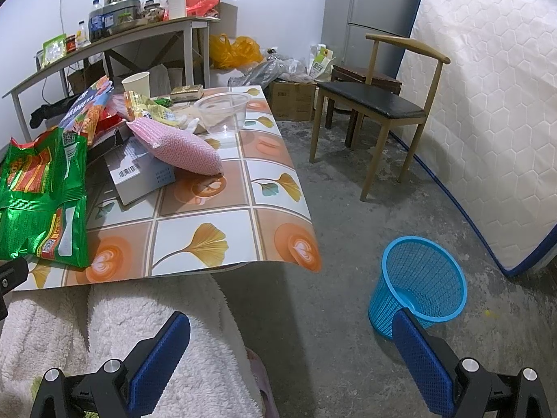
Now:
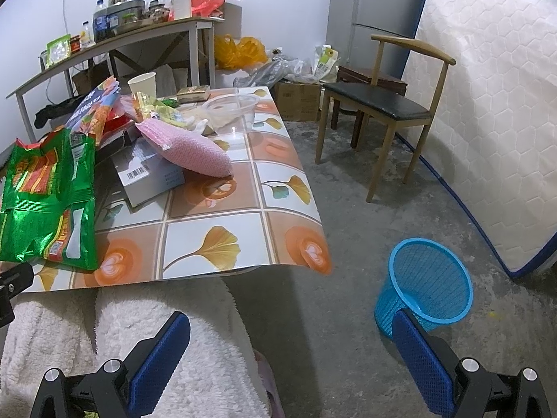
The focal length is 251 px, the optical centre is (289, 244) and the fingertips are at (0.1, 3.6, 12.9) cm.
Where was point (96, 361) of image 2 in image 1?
[88, 358]
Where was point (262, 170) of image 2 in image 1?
[252, 168]
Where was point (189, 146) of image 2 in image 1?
[179, 145]
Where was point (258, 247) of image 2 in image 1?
[246, 244]
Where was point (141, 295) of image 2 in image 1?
[133, 292]
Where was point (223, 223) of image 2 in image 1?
[212, 220]
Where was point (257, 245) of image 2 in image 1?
[245, 242]
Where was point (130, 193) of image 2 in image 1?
[121, 191]
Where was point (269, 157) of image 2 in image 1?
[260, 155]
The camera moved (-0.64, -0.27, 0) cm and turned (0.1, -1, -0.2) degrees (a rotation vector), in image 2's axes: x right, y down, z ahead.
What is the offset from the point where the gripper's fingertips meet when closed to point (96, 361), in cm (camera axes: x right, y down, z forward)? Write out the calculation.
Same point in image 1: (88, 358)
Lens distortion: too large to triangulate
Depth ≈ 19.3 cm
Right of the camera ≈ -21.4 cm
Down from the camera ≈ 12.9 cm
From the fingertips = (right, down, depth) - fingertips = (-21.4, 12.9, 19.3) - (0.1, 3.6, 12.9) = (-21.5, 9.3, 6.4) cm
Between the fingers? no
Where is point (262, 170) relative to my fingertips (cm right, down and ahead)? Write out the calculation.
Same point in image 1: (252, 168)
Lens distortion: small
Corrected for the turn = (252, 168) rotated by (-0.1, 1, 0.2) degrees = (257, 169)
Shift in x = 257 - 262 = -5 px, too small to triangulate
Depth ≈ 29.9 cm
Right of the camera ≈ -3.2 cm
Down from the camera ≈ -9.1 cm
From the fingertips = (right, down, depth) - fingertips = (-3.2, -9.1, 29.9) - (0.1, 3.6, 12.9) = (-3.3, -12.7, 17.0) cm
Between the fingers? no
